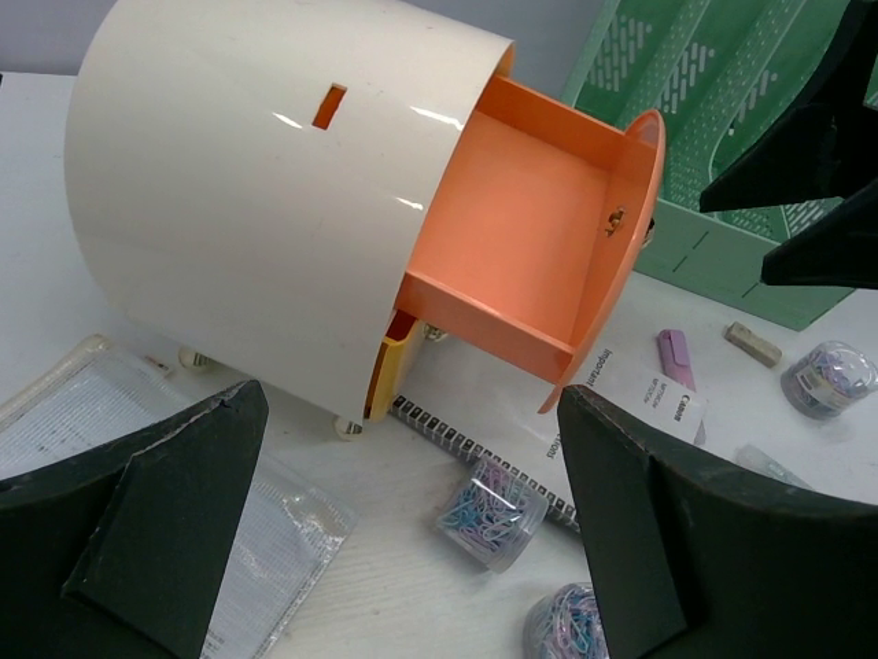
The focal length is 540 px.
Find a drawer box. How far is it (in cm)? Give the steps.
Position in the image: (261, 192)
Opposite edges: (82, 70), (608, 315)
Apparent size = sqrt((608 - 82)**2 + (315 - 70)**2) = 580 px
Physical size ~ 24.6 cm
Depth = focal length * physical size / apparent size = 540 * 24.6 / 580 = 22.9 cm
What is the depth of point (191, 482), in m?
0.105
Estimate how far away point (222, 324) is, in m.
0.277
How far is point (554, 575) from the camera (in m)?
0.374
